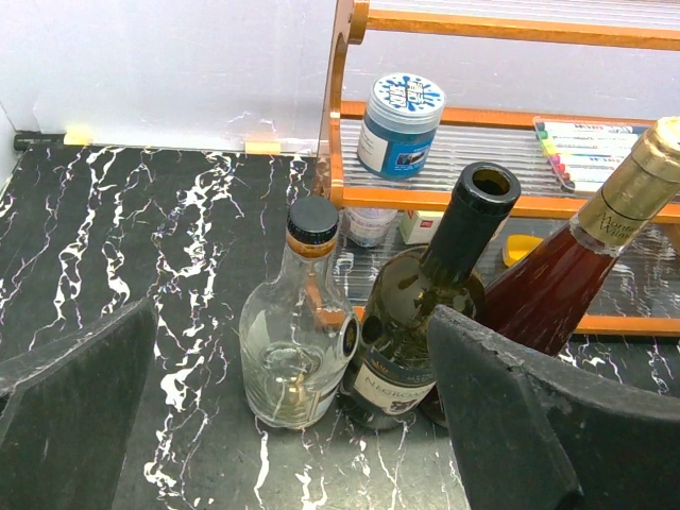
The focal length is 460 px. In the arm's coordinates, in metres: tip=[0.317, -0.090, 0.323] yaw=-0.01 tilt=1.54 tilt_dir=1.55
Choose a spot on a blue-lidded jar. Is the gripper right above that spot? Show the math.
Blue-lidded jar: at (405, 105)
Where the gripper would land: (264, 501)
Offset right in the picture ≈ 0.099 m
Offset up in the picture ≈ 0.247 m
Picture right, in the arm's axes = (cos(yaw), sin(yaw)) = (cos(-0.01), sin(-0.01)) = (1.000, -0.010)
Picture up, in the arm's axes = (-sin(yaw), cos(yaw)) = (0.010, 1.000)
Move = offset right * picture right + offset up * picture up = 0.099 * (1.000, -0.010) + 0.247 * (0.010, 1.000) = (0.101, 0.246) m
Target = tip + move = (0.317, -0.090) + (0.101, 0.246) = (0.418, 0.156) m
Length of the move = sqrt(0.101^2 + 0.246^2) = 0.266 m
Lined up (within 0.02 m)? 0.266 >= 0.02, so no
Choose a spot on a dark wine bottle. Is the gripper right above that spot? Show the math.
Dark wine bottle: at (540, 296)
Where the gripper would land: (264, 501)
Offset right in the picture ≈ 0.165 m
Offset up in the picture ≈ 0.080 m
Picture right, in the arm's axes = (cos(yaw), sin(yaw)) = (cos(-0.01), sin(-0.01)) = (1.000, -0.010)
Picture up, in the arm's axes = (-sin(yaw), cos(yaw)) = (0.010, 1.000)
Move = offset right * picture right + offset up * picture up = 0.165 * (1.000, -0.010) + 0.080 * (0.010, 1.000) = (0.166, 0.078) m
Target = tip + move = (0.317, -0.090) + (0.166, 0.078) = (0.483, -0.012) m
Length of the move = sqrt(0.166^2 + 0.078^2) = 0.183 m
Lined up (within 0.02 m)? 0.183 >= 0.02, so no
